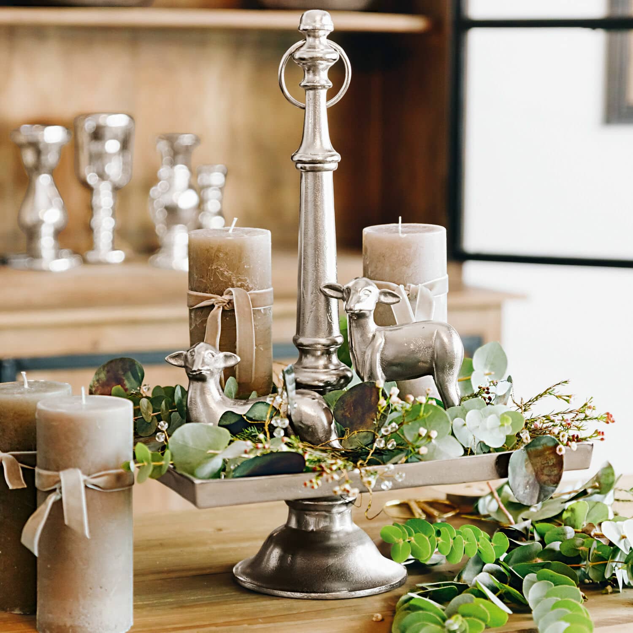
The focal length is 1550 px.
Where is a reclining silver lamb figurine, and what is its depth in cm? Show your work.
Pixel: (218, 403)
Opposite edges: (165, 359), (335, 430)
Apparent size = √((335 - 165)² + (430 - 359)²) = 184 px
Actual size ≈ 14.8 cm
Distance from the camera = focal length · actual size / apparent size = 1550 · 14.8 / 184 = 124.7 cm
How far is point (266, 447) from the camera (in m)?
1.21
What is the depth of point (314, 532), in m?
1.30
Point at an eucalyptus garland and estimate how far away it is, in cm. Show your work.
Pixel: (355, 421)
Opposite edges: (93, 391), (610, 421)
Apparent size = √((610 - 93)² + (421 - 391)²) = 518 px
Actual size ≈ 41.6 cm
Distance from the camera = focal length · actual size / apparent size = 1550 · 41.6 / 518 = 124.5 cm
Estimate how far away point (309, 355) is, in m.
1.33
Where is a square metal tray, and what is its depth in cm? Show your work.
Pixel: (297, 490)
Opposite edges: (168, 487), (588, 458)
Apparent size = √((588 - 168)² + (487 - 458)²) = 421 px
Actual size ≈ 32.8 cm
Distance from the camera = focal length · actual size / apparent size = 1550 · 32.8 / 421 = 120.8 cm
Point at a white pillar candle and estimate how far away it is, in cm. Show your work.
Pixel: (404, 269)
Opposite edges: (401, 225), (422, 394)
Apparent size = √((422 - 401)² + (394 - 225)²) = 170 px
Actual size ≈ 14.7 cm
Distance from the camera = focal length · actual size / apparent size = 1550 · 14.7 / 170 = 134.0 cm
